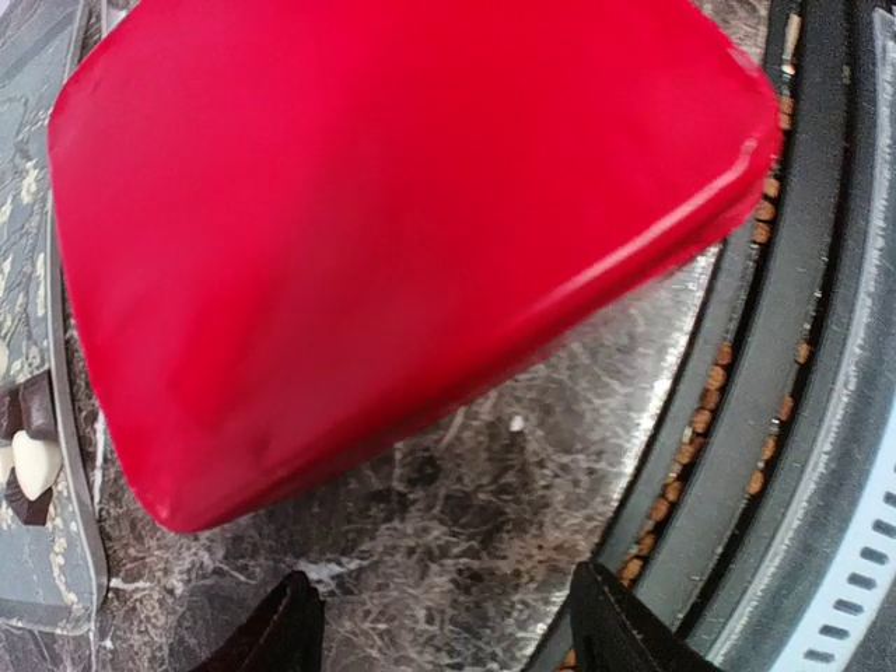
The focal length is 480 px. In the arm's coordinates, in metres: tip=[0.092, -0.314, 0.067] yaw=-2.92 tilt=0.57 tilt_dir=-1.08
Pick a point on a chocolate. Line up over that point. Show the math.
Chocolate: at (35, 395)
Where the gripper would land: (477, 525)
Offset right in the image ≈ -0.191 m
Offset up in the image ≈ 0.041 m
Image right, in the arm's axes = (cos(yaw), sin(yaw)) = (cos(-2.92), sin(-2.92)) = (-0.976, -0.220)
Image up, in the arm's axes = (-sin(yaw), cos(yaw)) = (0.220, -0.976)
Move = offset right * image right + offset up * image up = -0.191 * (-0.976, -0.220) + 0.041 * (0.220, -0.976) = (0.195, 0.002) m
Target = tip + move = (0.092, -0.314) + (0.195, 0.002) = (0.287, -0.312) m
Length of the move = sqrt(0.195^2 + 0.002^2) = 0.195 m
Lined up to begin with (within 0.02 m)? 0.195 >= 0.02, so no
